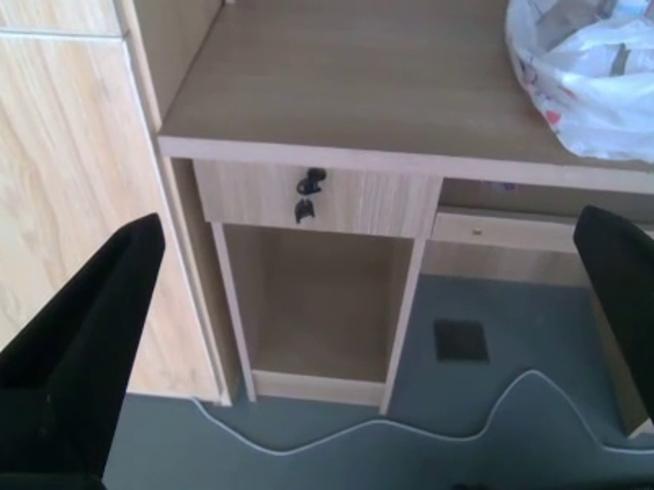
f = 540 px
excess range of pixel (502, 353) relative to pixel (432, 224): 19.3 inches
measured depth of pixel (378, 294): 43.3 inches
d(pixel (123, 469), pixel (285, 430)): 11.9 inches
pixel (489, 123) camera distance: 23.8 inches
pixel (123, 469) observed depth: 38.1 inches
